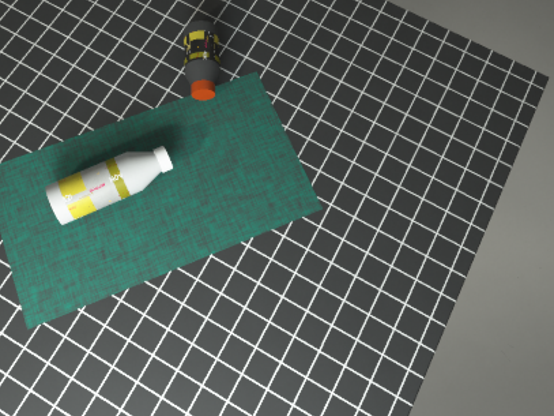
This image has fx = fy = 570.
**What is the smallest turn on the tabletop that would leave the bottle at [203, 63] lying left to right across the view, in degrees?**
Approximately 86°

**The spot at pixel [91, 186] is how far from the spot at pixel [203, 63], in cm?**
Approximately 20.4 centimetres

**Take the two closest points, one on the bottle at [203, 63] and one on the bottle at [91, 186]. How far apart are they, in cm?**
Approximately 7.8 centimetres

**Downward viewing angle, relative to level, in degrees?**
Approximately 74°

